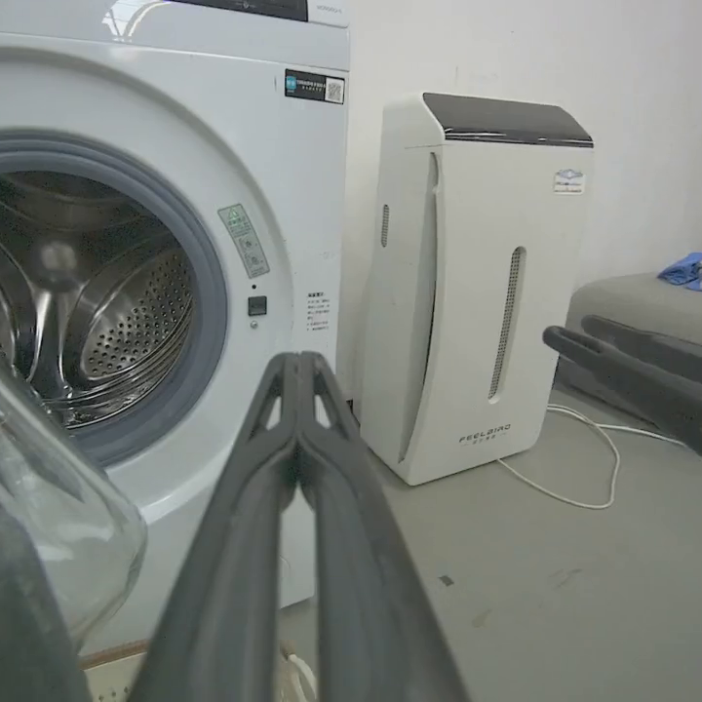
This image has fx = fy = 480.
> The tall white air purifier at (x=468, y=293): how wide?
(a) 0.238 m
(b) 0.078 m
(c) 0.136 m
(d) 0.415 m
d
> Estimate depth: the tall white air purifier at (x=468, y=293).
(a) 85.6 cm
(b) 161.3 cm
a
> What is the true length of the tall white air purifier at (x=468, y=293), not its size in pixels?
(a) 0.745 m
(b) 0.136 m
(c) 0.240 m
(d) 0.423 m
a
